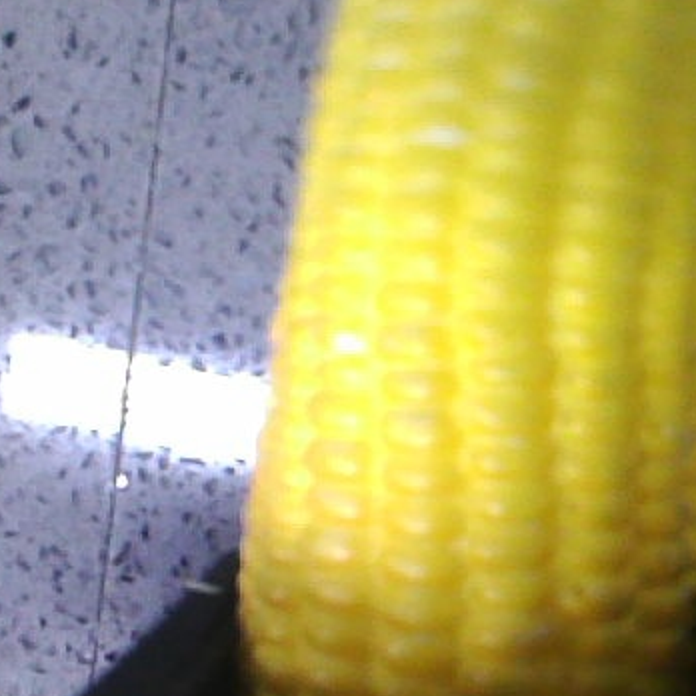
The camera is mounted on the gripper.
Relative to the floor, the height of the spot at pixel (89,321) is 0.000 metres.
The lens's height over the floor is 0.127 metres.
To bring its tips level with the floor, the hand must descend 0.015 metres.
